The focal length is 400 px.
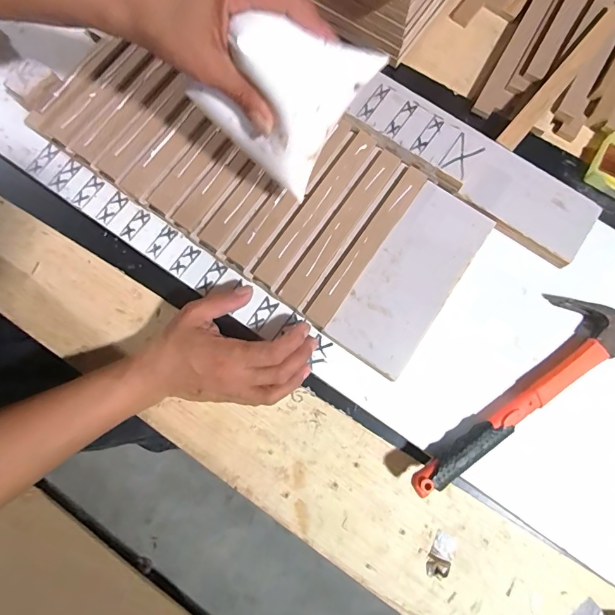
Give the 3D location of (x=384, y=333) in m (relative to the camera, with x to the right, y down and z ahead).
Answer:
(0.070, 0.023, 0.368)

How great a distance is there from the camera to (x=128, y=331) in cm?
40.1

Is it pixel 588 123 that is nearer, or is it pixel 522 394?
pixel 522 394

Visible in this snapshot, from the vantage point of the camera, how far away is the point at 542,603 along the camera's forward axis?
358mm

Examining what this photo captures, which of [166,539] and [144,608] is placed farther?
[166,539]

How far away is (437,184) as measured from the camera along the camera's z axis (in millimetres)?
402

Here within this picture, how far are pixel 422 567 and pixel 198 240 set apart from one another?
364 mm

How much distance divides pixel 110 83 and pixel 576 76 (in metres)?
0.498

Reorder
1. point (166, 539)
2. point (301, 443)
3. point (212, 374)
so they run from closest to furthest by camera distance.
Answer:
point (212, 374), point (301, 443), point (166, 539)

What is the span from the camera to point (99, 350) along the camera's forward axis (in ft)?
1.304

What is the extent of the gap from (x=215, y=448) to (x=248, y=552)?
0.860m

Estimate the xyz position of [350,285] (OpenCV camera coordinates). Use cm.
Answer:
(4.0, -2.1, 37.4)

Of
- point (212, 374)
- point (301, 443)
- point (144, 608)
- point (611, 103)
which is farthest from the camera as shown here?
point (144, 608)

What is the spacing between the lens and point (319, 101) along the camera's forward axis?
25.6 cm

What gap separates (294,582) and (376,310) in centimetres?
97.6

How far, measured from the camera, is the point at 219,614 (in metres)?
1.024

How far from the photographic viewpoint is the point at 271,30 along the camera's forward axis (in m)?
0.245

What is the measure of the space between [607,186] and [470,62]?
21.1 centimetres

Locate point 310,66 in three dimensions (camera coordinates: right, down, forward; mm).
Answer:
(2, -150, 251)

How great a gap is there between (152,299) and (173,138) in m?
0.162

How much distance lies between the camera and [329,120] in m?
0.273

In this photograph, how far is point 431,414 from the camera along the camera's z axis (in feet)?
1.225
